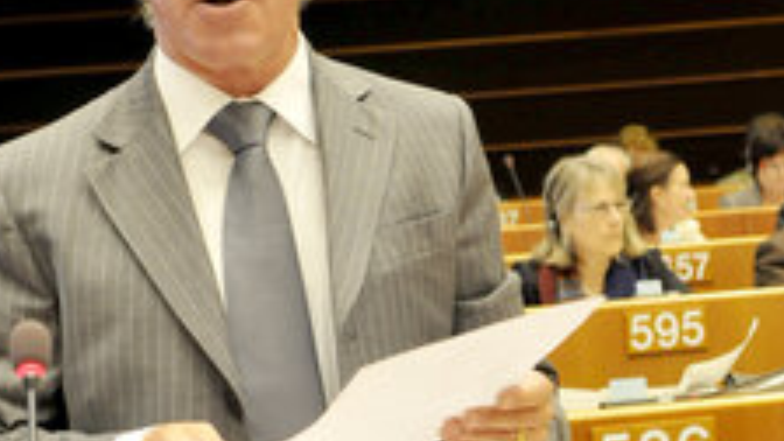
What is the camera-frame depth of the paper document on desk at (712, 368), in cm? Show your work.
Opposite edges: (670, 394), (757, 333)
Real span across the view ≈ 19.5 cm
Span in pixels = √((757 - 670)² + (394 - 333)²) = 106 px
Focal length ≈ 1760 px
Depth = focal length × real span / span in pixels = 1760 × 19.5 / 106 = 323.8 cm
